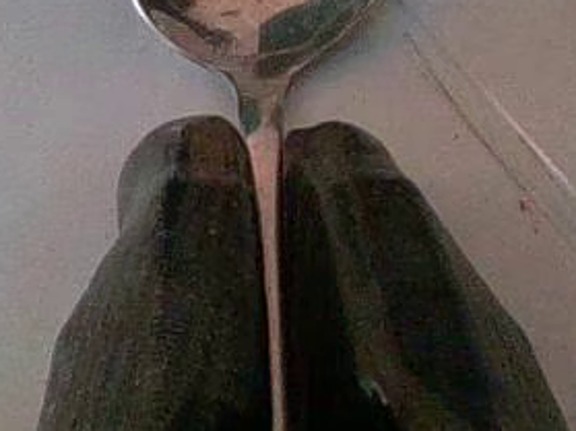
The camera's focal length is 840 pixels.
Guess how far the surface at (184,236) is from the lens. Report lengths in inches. 2.9
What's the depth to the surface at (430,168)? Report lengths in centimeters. 10.8
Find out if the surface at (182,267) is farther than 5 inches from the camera No
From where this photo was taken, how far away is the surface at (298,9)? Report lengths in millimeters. 118
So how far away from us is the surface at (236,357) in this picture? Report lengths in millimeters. 66
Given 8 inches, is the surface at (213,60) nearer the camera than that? Yes
